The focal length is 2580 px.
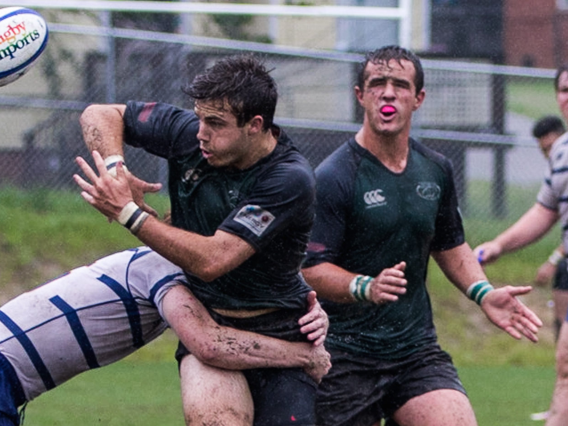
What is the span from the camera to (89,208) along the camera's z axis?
2722cm

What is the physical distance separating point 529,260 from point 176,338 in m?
5.06

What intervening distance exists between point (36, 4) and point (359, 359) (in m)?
14.9

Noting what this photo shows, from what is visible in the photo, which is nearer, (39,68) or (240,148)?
(240,148)

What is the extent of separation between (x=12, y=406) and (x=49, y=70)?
17596 mm

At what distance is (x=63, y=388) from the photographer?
1968 cm

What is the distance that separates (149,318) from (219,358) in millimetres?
586

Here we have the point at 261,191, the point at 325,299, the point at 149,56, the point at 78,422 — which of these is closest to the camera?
the point at 261,191

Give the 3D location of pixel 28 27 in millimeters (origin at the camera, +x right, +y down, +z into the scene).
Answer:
(-1010, -731, 10187)

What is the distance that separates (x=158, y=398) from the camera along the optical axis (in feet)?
62.1

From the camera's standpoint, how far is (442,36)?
3295 cm

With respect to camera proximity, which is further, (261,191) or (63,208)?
(63,208)

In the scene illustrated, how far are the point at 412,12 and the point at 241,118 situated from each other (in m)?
24.4

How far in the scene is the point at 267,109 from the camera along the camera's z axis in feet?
29.2

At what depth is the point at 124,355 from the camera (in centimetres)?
948

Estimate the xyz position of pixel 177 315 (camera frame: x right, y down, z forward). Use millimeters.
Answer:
(-363, 349, 8776)

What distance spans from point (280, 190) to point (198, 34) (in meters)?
18.3

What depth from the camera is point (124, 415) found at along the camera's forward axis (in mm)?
17062

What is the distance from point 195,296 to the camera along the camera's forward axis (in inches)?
356

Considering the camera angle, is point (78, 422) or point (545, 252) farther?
point (545, 252)

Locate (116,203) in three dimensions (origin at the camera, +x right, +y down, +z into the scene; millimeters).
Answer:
(-546, -30, 8413)

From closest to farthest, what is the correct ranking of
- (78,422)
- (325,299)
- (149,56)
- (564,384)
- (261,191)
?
(261,191) < (325,299) < (564,384) < (78,422) < (149,56)

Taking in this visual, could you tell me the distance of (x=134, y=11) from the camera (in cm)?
2654
